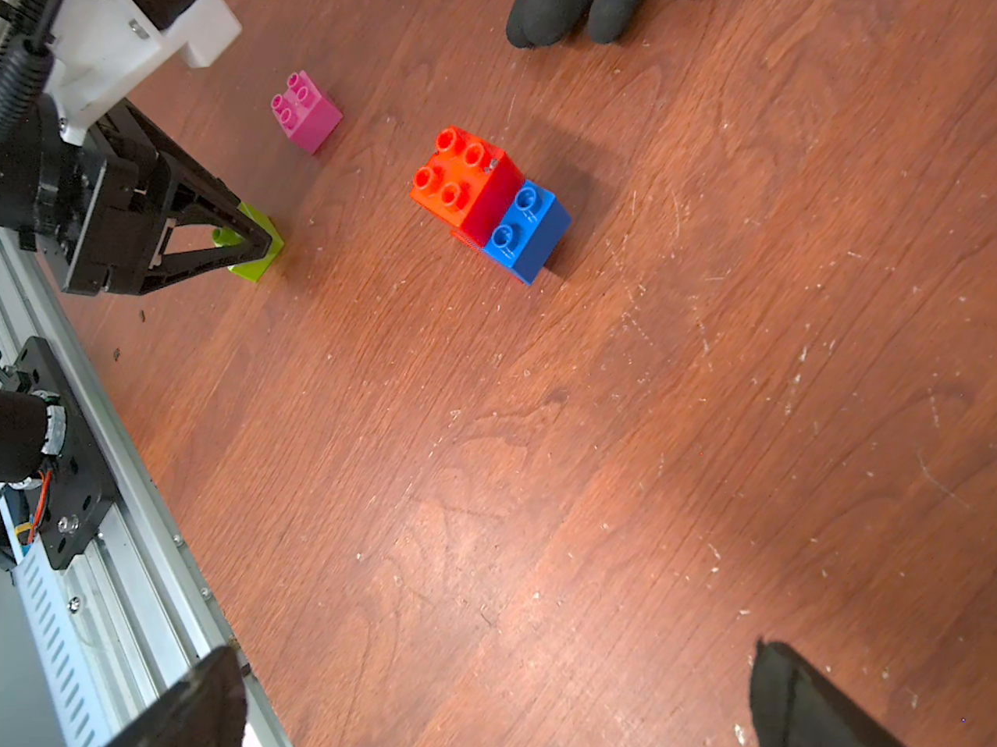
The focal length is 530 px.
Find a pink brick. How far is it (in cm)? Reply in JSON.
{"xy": [307, 114], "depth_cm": 31.2}
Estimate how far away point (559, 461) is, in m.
0.219
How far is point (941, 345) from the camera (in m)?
0.168
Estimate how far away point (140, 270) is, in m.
0.271
